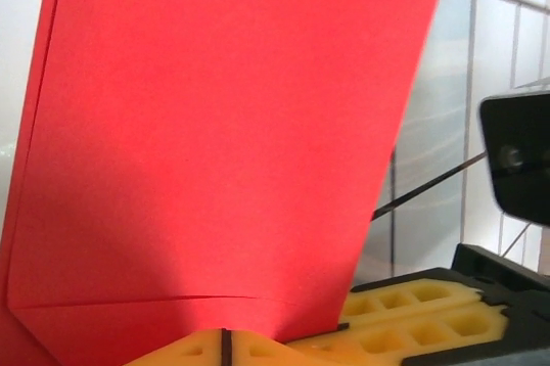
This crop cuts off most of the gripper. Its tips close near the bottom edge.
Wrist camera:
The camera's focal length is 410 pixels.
jaw alignment to the red paper @ (217, 98) (millimetres; positive means left and down)	2, -52
axial distance tip to the red paper @ (217, 98) (millimetres)	25
